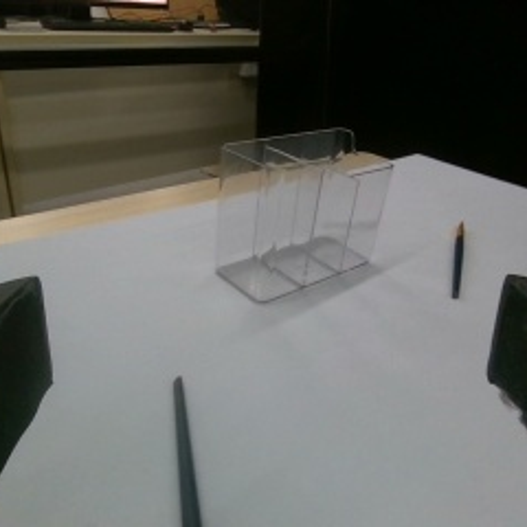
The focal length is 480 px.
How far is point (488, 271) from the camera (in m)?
0.405
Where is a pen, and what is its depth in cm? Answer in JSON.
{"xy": [460, 236], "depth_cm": 44.6}
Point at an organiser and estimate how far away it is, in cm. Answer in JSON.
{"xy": [304, 189], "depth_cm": 31.2}
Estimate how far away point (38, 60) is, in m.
1.013
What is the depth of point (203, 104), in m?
1.800
